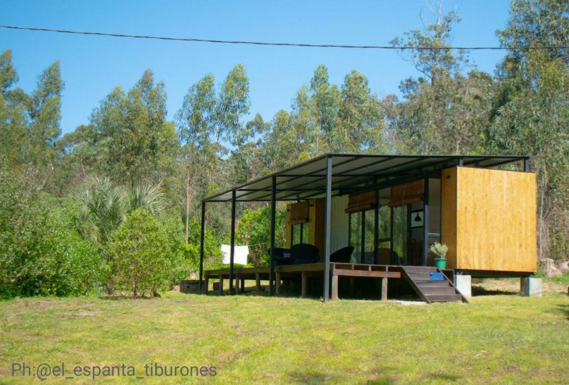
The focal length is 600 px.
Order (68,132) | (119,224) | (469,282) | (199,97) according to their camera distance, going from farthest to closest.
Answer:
(68,132), (199,97), (119,224), (469,282)

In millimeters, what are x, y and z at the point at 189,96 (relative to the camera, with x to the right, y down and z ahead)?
(-5329, -5360, 33531)

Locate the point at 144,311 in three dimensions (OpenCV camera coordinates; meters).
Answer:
(-2.48, 2.11, 10.61)

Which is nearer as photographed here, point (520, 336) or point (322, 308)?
point (520, 336)

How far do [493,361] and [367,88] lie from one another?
35.0 m

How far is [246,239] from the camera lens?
2647 centimetres

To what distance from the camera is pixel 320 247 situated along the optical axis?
18.1 metres

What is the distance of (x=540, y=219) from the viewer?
23.3 m

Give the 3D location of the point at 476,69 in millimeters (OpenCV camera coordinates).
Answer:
(10756, -6896, 33594)

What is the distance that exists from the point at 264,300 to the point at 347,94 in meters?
29.4

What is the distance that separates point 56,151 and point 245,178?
16289 millimetres

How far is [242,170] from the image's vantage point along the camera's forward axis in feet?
121

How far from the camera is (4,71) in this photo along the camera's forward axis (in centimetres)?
4366

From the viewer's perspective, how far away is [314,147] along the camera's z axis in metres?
35.4

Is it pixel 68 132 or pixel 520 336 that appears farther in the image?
pixel 68 132

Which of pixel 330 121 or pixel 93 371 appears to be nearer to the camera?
pixel 93 371

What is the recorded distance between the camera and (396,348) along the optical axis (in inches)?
288

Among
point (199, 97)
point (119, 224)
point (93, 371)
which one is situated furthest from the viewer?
point (199, 97)

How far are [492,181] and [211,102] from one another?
23.6 metres

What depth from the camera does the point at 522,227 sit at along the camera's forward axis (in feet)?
41.1

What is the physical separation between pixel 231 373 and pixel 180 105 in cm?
2816

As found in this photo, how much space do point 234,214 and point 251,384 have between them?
9.76m

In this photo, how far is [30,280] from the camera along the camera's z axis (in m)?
14.2
